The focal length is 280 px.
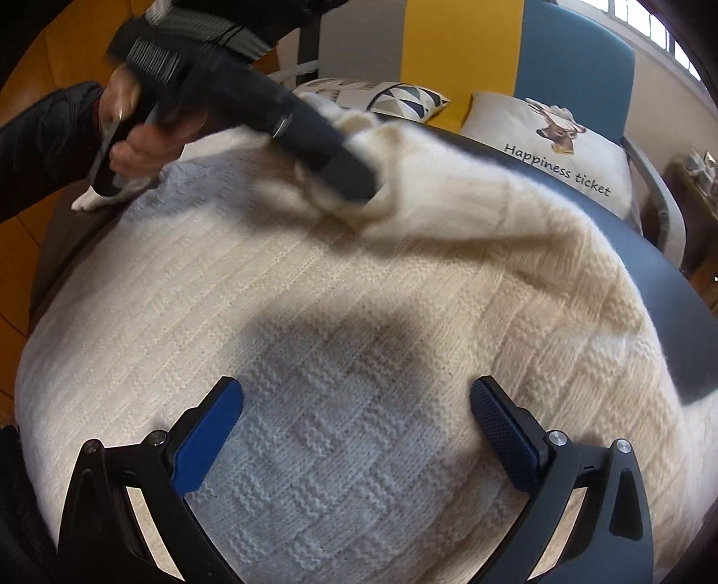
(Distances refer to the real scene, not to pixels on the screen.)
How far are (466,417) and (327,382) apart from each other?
0.057m

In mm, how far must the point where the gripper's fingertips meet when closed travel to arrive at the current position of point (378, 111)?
676

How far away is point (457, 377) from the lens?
0.102 metres

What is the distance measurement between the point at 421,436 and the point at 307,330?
0.216 ft

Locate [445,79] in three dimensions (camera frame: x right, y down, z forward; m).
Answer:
(0.286, -0.686, 0.622)

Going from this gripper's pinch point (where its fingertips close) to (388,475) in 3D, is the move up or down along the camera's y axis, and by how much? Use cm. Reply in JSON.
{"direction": "down", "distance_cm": 2.4}

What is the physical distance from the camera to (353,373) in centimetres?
11.0

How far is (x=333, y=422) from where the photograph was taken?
99 millimetres

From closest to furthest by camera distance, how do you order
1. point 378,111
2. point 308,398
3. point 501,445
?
1. point 501,445
2. point 308,398
3. point 378,111

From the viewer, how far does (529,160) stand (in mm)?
462

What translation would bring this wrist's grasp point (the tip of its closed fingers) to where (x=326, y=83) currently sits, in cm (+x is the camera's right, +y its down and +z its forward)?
(-8.8, -72.1, 54.7)

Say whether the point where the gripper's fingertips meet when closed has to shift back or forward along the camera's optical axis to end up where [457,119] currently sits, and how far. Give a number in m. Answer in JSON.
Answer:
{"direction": "forward", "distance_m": 0.570}

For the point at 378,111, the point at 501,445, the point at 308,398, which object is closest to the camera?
the point at 501,445

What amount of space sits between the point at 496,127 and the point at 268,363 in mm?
678

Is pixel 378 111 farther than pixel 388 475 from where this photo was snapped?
Yes

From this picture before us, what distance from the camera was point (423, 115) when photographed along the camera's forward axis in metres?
0.614

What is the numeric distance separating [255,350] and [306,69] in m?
1.136

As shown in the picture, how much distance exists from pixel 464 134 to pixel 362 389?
65.9cm

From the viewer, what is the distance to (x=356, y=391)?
4.17 inches

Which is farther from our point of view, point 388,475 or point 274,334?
point 274,334

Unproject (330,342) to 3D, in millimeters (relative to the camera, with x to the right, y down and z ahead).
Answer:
(-10, 18, 118)

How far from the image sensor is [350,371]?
11.0 centimetres

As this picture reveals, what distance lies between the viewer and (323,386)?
0.353 feet

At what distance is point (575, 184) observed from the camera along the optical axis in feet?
1.372

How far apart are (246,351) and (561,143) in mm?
710

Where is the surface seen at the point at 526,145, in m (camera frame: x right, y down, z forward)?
(0.386, -0.344, 0.456)

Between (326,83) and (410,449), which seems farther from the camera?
(326,83)
